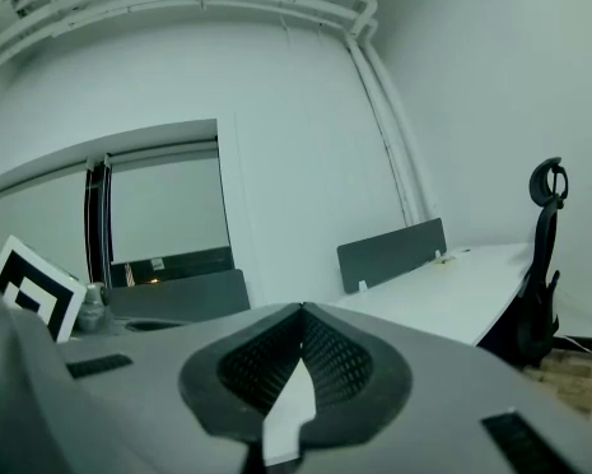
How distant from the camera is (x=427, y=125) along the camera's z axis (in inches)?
43.04

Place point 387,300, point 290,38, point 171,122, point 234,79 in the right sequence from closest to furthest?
point 387,300 → point 171,122 → point 234,79 → point 290,38

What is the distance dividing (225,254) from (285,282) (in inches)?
14.85

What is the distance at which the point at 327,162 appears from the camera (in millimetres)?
1050

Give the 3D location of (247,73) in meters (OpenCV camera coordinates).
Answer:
(-0.320, -1.023, 0.959)

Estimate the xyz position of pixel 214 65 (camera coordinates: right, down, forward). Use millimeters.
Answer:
(-536, -1066, 903)

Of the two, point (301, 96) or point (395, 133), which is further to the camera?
point (395, 133)

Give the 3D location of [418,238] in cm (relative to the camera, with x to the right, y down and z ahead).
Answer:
(70.6, 2.6, 101.3)

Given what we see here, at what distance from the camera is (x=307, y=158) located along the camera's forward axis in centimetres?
101.6

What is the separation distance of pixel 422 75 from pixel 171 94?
1730 millimetres

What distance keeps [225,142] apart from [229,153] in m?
0.071

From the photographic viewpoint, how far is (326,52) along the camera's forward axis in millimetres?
1156

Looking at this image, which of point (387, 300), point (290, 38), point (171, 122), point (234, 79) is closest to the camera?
point (387, 300)

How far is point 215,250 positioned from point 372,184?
3.302 ft

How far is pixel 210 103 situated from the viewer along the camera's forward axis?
887 mm

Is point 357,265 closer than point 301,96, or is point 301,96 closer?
point 357,265

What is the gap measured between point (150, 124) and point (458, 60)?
1.948 metres

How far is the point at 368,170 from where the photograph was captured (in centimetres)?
112.9

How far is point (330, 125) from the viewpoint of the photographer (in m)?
1.081

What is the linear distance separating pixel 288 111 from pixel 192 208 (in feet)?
2.609

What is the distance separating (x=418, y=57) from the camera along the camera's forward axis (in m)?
0.953

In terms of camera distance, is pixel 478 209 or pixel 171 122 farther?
pixel 478 209

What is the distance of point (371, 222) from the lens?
1.097 meters
